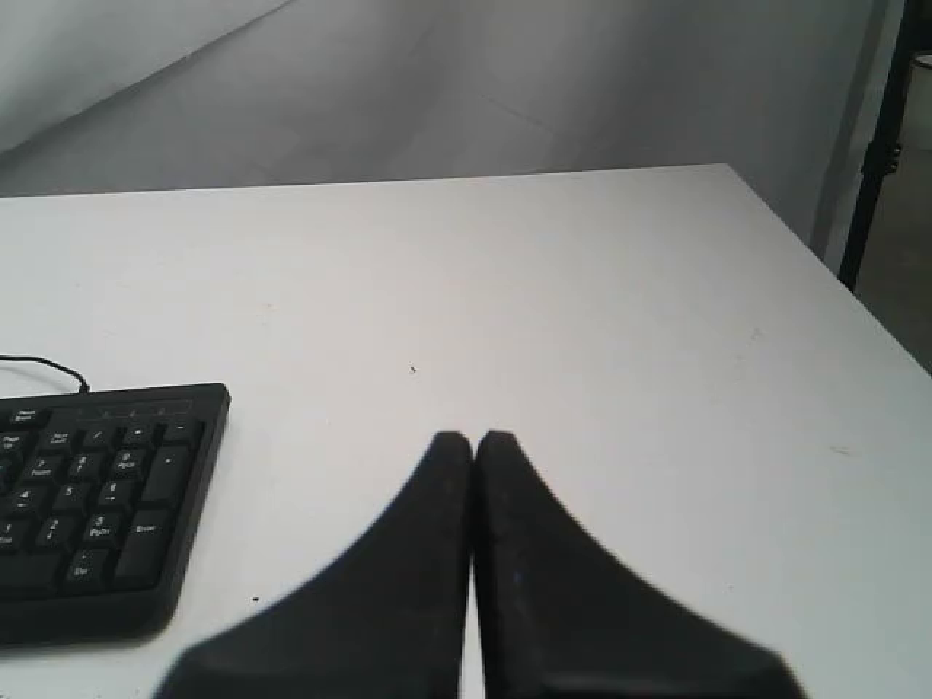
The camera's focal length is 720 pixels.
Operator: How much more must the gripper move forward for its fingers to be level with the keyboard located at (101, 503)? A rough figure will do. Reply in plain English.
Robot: About 171 millimetres.
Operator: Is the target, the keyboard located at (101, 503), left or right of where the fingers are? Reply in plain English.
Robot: Left, no doubt.
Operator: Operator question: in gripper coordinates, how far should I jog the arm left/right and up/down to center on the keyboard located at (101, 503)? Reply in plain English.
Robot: It's 159 millimetres to the left and 112 millimetres down in the gripper's frame.
